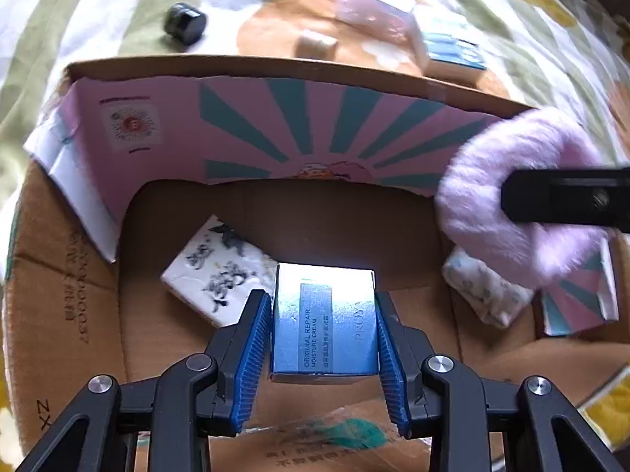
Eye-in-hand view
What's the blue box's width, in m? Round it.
roughly 0.03 m
